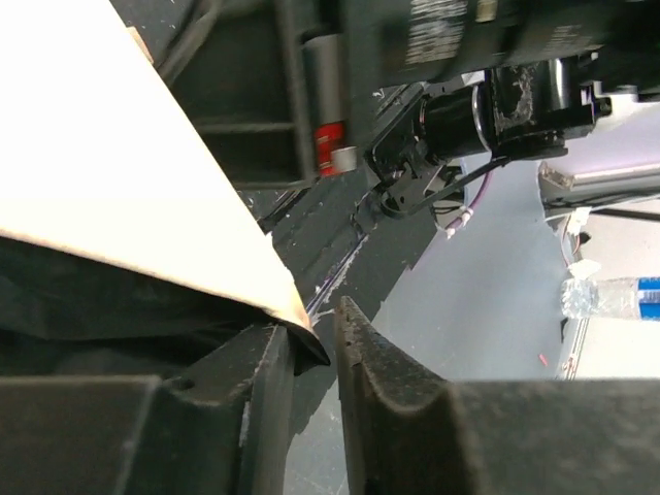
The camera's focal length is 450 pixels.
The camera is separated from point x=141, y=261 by 10.8cm.
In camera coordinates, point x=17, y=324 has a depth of 17.3cm.
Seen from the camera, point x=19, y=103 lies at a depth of 10.9cm.
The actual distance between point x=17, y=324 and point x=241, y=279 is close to 11.9cm.
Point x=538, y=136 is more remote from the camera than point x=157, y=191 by 22.8cm.
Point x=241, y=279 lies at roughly 11.6cm from the camera.
